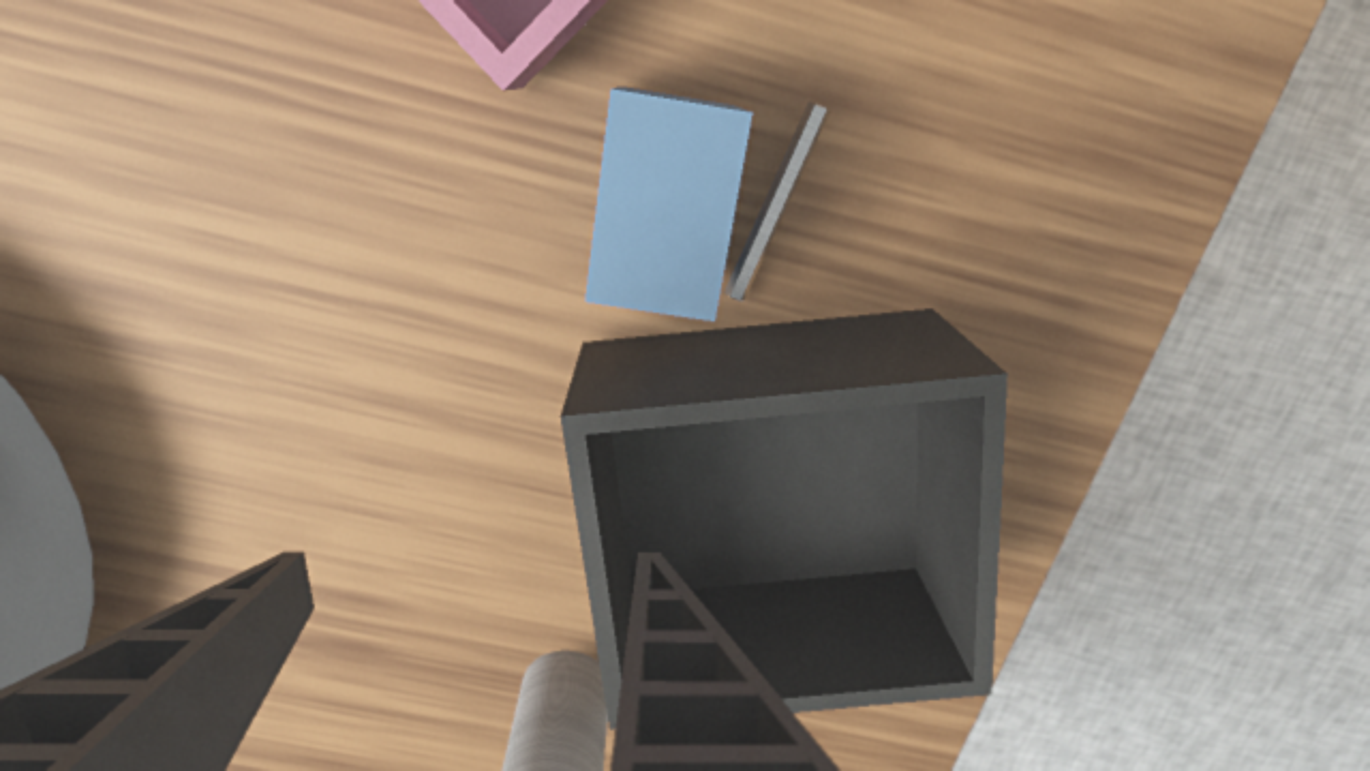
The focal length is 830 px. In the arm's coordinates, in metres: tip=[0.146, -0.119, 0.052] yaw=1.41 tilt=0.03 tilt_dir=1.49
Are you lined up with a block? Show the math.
Block: pixel (666, 202)
Going straight down, the gripper lands at: (551, 373)
Error right in the picture: about 0.037 m
Error up in the picture: about 0.061 m
Picture right, in the arm's axes = (cos(yaw), sin(yaw)) = (cos(1.41), sin(1.41)) = (0.160, 0.987)
Picture up, in the arm's axes = (-sin(yaw), cos(yaw)) = (-0.987, 0.160)
Move = error right * picture right + error up * picture up = 0.037 * (0.160, 0.987) + 0.061 * (-0.987, 0.160) = (-0.054, 0.046) m
New position = tip + move = (0.146, -0.119) + (-0.054, 0.046) = (0.092, -0.073) m
Length of the move = sqrt((-0.054)^2 + 0.046^2) = 0.071 m
Lined up (within 0.02 m)? 0.071 >= 0.02, so no
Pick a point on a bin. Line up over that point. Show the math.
Bin: pixel (801, 502)
Going straight down, the gripper lands at: (551, 373)
Error right in the picture: about 0.082 m
Error up in the picture: about -0.045 m
Picture right, in the arm's axes = (cos(yaw), sin(yaw)) = (cos(1.41), sin(1.41)) = (0.160, 0.987)
Picture up, in the arm's axes = (-sin(yaw), cos(yaw)) = (-0.987, 0.160)
Move = error right * picture right + error up * picture up = 0.082 * (0.160, 0.987) + (-0.045) * (-0.987, 0.160) = (0.058, 0.074) m
New position = tip + move = (0.146, -0.119) + (0.058, 0.074) = (0.204, -0.045) m
Length of the move = sqrt(0.058^2 + 0.074^2) = 0.094 m
Lined up before moving (within 0.02 m)? 0.094 >= 0.02, so no
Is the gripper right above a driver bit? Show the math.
Driver bit: pixel (778, 200)
Going straight down, the gripper lands at: (551, 373)
Error right in the picture: about 0.069 m
Error up in the picture: about 0.055 m
Picture right, in the arm's axes = (cos(yaw), sin(yaw)) = (cos(1.41), sin(1.41)) = (0.160, 0.987)
Picture up, in the arm's axes = (-sin(yaw), cos(yaw)) = (-0.987, 0.160)
Move = error right * picture right + error up * picture up = 0.069 * (0.160, 0.987) + 0.055 * (-0.987, 0.160) = (-0.043, 0.077) m
New position = tip + move = (0.146, -0.119) + (-0.043, 0.077) = (0.103, -0.042) m
Length of the move = sqrt((-0.043)^2 + 0.077^2) = 0.088 m
Lined up (within 0.02 m)? 0.088 >= 0.02, so no
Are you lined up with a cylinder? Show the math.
Cylinder: pixel (559, 716)
Going straight down, the gripper lands at: (551, 373)
Error right in the picture: about 0.001 m
Error up in the picture: about -0.107 m
Picture right, in the arm's axes = (cos(yaw), sin(yaw)) = (cos(1.41), sin(1.41)) = (0.160, 0.987)
Picture up, in the arm's axes = (-sin(yaw), cos(yaw)) = (-0.987, 0.160)
Move = error right * picture right + error up * picture up = 0.001 * (0.160, 0.987) + (-0.107) * (-0.987, 0.160) = (0.106, -0.016) m
New position = tip + move = (0.146, -0.119) + (0.106, -0.016) = (0.252, -0.135) m
Length of the move = sqrt(0.106^2 + (-0.016)^2) = 0.107 m
Lined up (within 0.02 m)? 0.107 >= 0.02, so no
